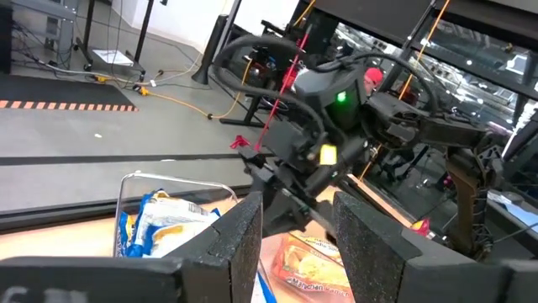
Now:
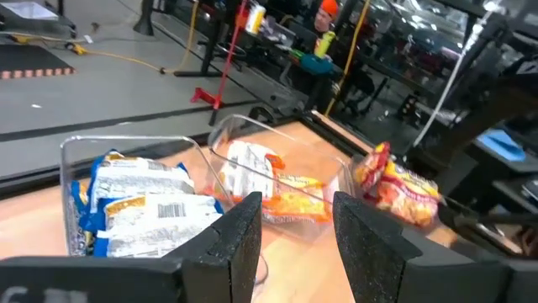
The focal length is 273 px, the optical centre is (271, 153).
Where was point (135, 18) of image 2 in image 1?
[195, 68]
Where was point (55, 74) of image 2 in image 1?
[120, 110]
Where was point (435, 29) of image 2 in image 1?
[481, 103]
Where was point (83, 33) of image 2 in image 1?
[150, 78]
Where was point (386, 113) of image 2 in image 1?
[424, 181]
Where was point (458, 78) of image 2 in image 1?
[510, 156]
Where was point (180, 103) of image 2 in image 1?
[221, 147]
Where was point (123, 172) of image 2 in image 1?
[166, 210]
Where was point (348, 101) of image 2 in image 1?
[384, 164]
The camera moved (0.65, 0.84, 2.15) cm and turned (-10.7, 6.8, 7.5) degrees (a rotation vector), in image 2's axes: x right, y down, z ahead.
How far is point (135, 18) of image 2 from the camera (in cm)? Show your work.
Match in image 1: (195, 68)
Lens distortion: small
With the camera's turn undone = (195, 68) rotated by (10.7, -6.8, -7.5) degrees = (135, 17)
Shift in y = 17 − 18 = -1 px, too small to triangulate
Depth by eye ≈ 357.1 cm
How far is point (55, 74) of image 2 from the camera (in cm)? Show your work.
Match in image 1: (120, 110)
Lens distortion: small
With the camera's turn undone = (120, 110) rotated by (10.7, -6.8, -7.5) degrees = (58, 75)
Shift in x = 58 − 55 = 3 px, too small to triangulate
Depth by eye ≈ 200.8 cm
